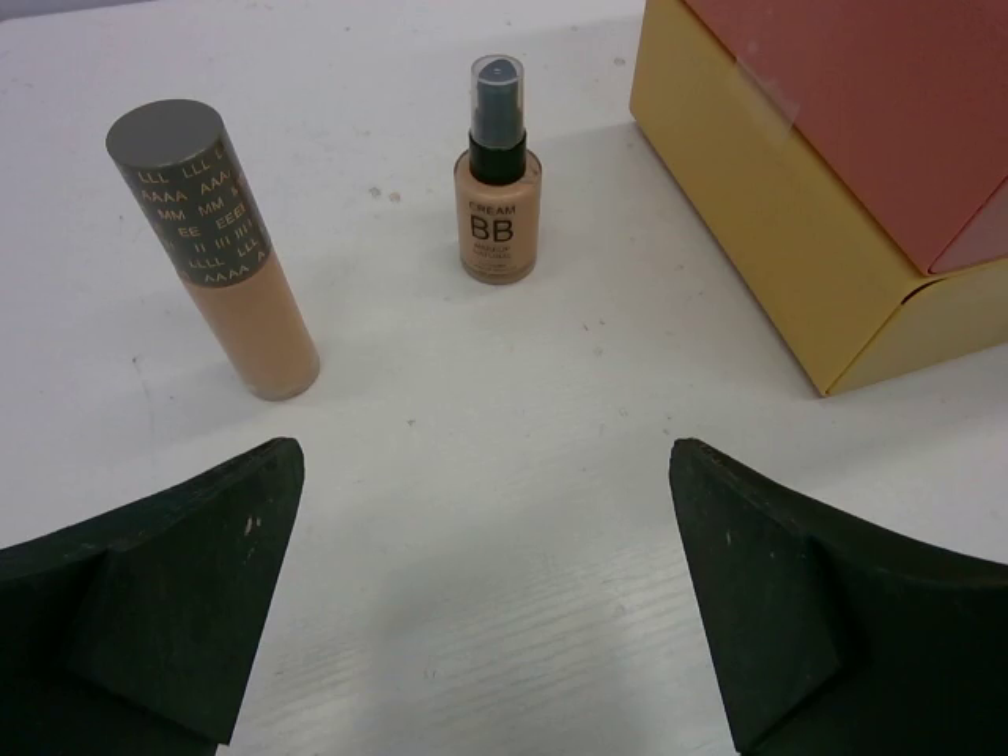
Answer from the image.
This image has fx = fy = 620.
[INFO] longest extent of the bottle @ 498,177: 9.4cm
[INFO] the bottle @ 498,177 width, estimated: 3.5cm
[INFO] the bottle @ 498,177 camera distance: 23.7cm
